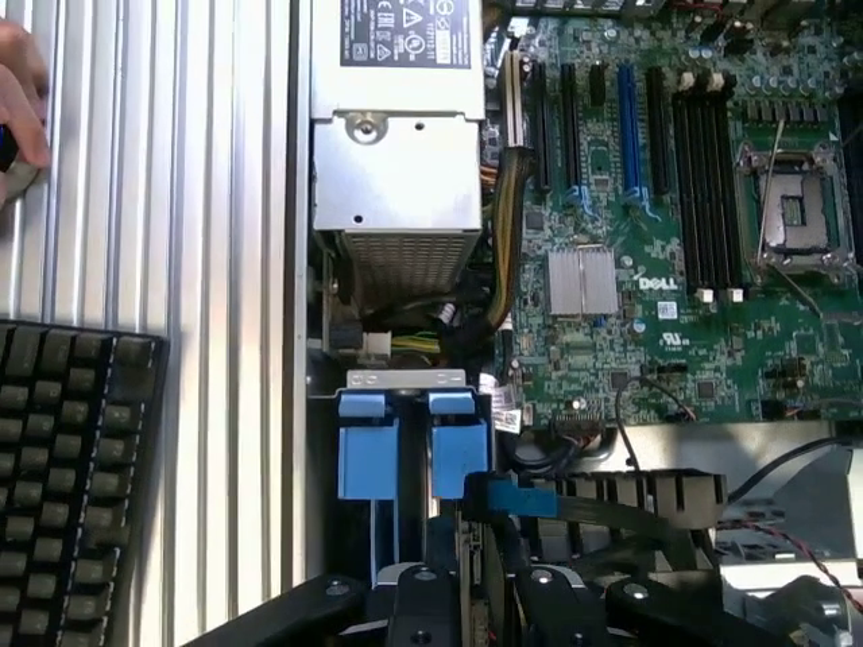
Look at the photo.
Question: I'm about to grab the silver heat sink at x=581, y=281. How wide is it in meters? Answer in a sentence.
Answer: The width of the silver heat sink at x=581, y=281 is 0.043 m.

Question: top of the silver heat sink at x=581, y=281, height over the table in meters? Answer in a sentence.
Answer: The top of the silver heat sink at x=581, y=281 is 0.027 m above the table.

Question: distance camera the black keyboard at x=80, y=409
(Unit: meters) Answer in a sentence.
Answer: The camera's distance to the black keyboard at x=80, y=409 comes out to 0.303 m.

